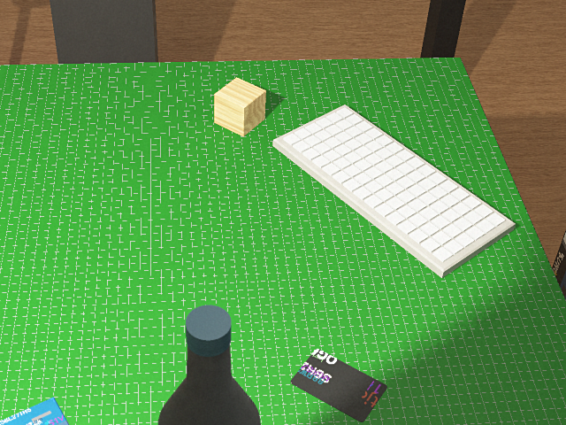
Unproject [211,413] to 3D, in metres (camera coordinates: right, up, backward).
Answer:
(-0.049, -0.139, -0.635)

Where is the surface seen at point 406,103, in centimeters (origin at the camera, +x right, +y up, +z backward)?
(17.5, 15.5, -130.1)

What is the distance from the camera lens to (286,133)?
48.69 inches

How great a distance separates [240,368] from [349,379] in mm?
112

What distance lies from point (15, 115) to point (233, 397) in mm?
724

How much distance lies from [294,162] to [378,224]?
15.4 cm

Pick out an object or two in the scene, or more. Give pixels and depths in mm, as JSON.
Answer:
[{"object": "keyboard", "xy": [394, 189], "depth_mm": 1137}]

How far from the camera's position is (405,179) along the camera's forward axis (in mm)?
1153

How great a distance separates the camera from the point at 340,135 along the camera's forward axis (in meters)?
1.21

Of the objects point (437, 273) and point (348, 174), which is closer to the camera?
point (437, 273)

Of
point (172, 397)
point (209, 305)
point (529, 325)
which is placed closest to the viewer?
point (209, 305)

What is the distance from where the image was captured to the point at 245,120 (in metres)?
1.21

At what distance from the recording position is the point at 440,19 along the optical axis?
2.42 meters

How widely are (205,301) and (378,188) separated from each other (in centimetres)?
27.2

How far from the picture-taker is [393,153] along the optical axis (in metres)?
1.19

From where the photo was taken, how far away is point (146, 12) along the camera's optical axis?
2.01 meters

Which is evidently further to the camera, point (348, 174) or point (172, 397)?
point (348, 174)

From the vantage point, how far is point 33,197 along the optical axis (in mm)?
1119
